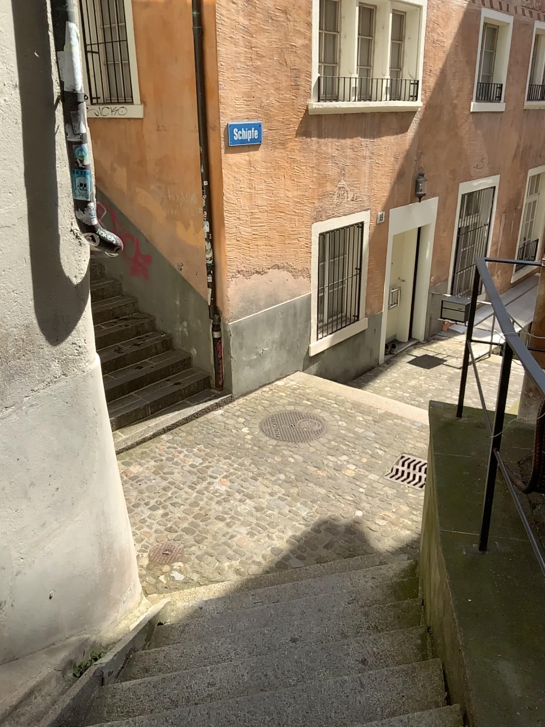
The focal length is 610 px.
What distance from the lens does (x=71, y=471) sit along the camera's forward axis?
2564 mm

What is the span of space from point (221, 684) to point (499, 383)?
1.65 meters

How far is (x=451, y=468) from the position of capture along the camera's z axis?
2.93 metres

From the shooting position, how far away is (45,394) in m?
2.35

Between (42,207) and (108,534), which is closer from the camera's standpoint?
(42,207)

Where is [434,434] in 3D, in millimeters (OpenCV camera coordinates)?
(867, 394, 3264)

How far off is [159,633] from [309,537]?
1806 millimetres

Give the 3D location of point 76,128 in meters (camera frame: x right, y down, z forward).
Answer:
(-0.69, -0.82, 2.12)

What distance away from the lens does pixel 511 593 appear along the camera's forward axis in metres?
2.19

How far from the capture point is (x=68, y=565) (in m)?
2.62

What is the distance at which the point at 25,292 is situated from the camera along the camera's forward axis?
215 centimetres

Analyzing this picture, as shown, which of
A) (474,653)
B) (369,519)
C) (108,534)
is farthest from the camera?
(369,519)

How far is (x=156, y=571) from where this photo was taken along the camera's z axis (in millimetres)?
4199

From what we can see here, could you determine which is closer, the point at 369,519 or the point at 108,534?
the point at 108,534

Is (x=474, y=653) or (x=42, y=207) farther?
(x=42, y=207)

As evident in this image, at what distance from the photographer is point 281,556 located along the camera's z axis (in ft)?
14.4

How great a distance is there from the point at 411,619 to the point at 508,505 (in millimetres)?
722

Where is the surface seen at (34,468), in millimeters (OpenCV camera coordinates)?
(-932, 417, 2355)

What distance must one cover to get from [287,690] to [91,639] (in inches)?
41.7

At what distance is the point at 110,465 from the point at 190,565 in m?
1.73

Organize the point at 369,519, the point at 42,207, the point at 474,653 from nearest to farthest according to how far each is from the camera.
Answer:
the point at 474,653, the point at 42,207, the point at 369,519

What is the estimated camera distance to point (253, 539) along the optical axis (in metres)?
4.77

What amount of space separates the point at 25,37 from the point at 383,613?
2810mm
